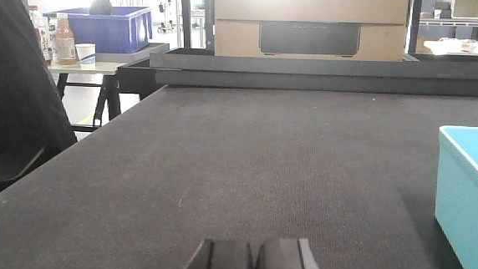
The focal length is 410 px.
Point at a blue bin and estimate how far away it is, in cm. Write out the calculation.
Position in the image: (125, 31)
Opposite edges: (103, 15), (103, 52)
Size in the image = 52 - 15 = 37 px
Actual size ≈ 13.5 cm
Depth = focal length * actual size / size in the image = 410 * 13.5 / 37 = 149.6 cm
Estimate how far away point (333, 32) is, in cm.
98.7
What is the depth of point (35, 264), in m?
0.370
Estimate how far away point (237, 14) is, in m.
0.995
